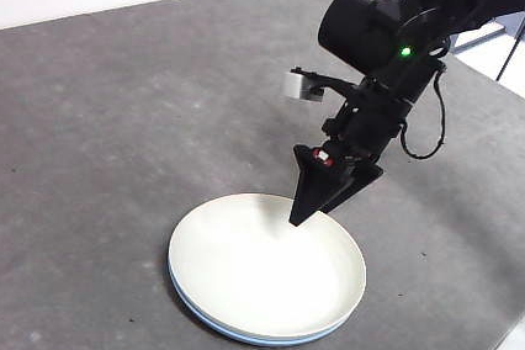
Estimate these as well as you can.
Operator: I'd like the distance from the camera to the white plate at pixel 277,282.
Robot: 58.0 cm
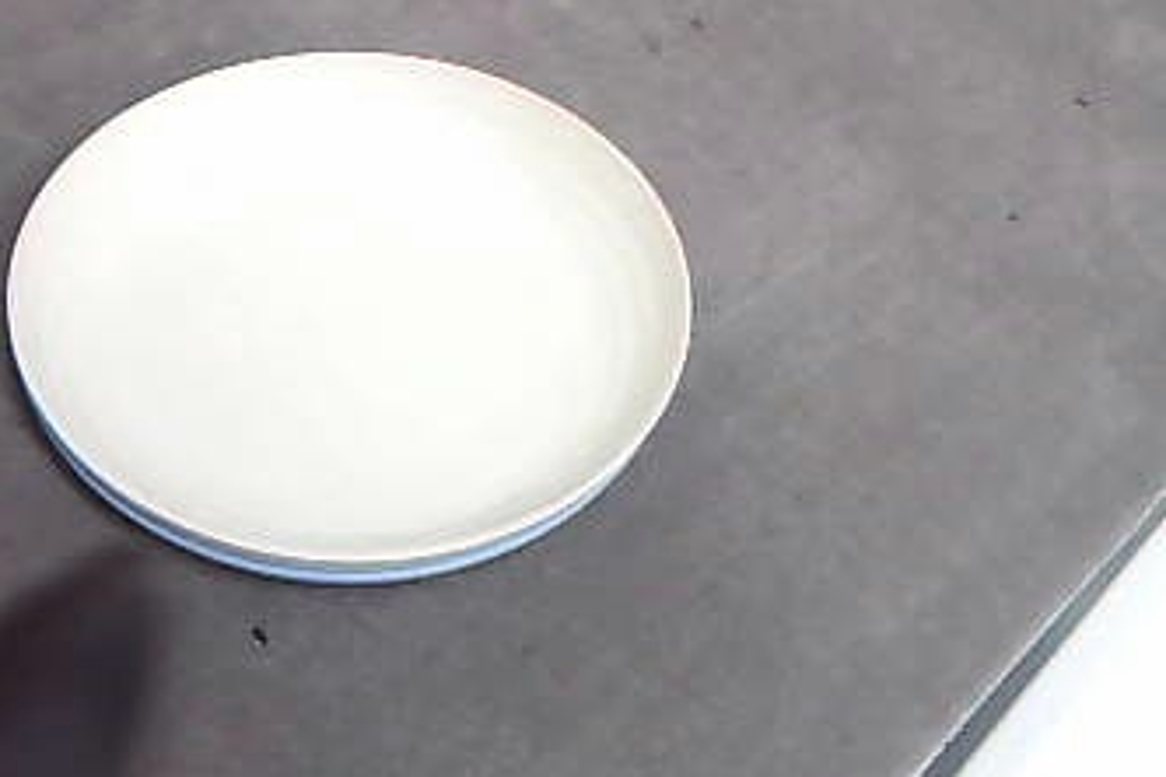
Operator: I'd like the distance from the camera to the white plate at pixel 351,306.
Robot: 51.4 cm
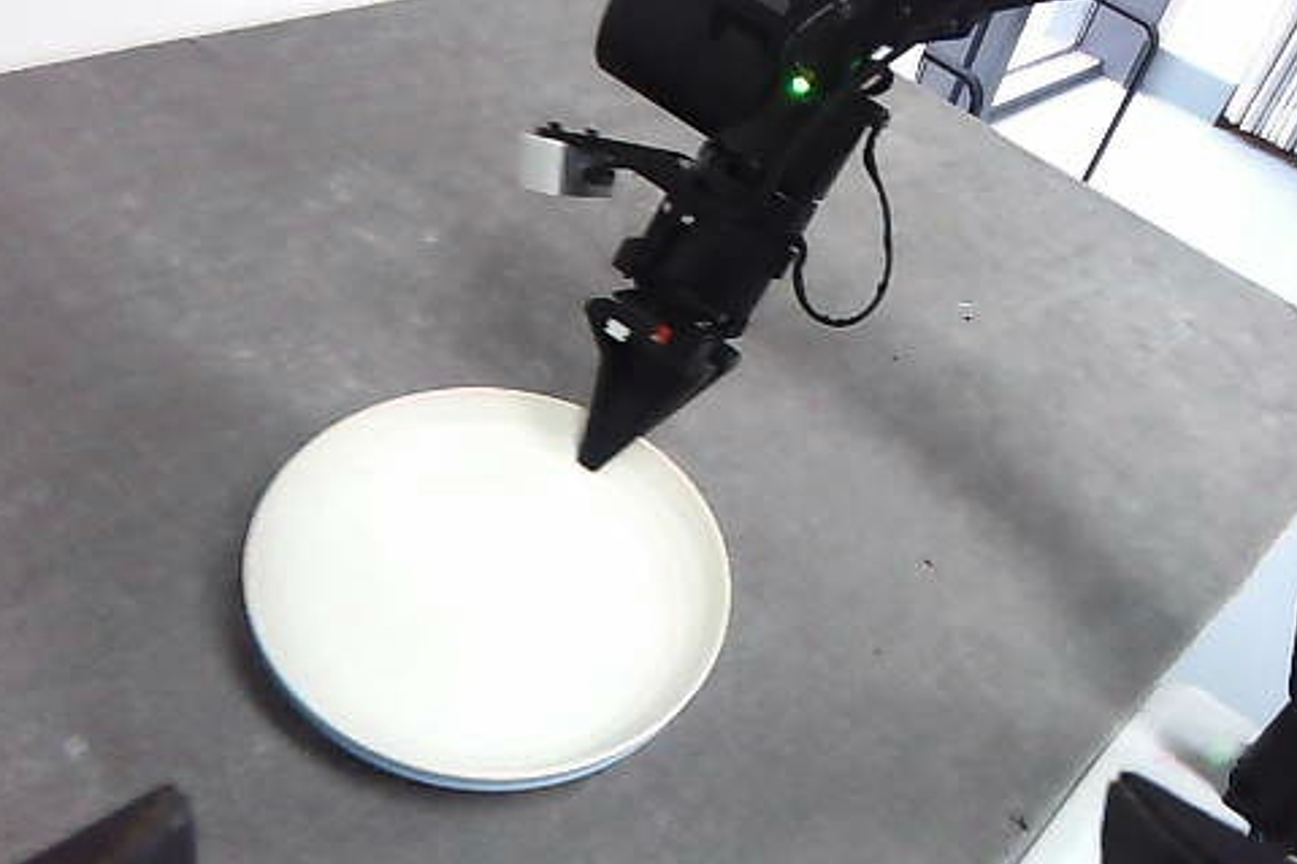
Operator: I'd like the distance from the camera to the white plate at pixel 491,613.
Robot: 55.8 cm
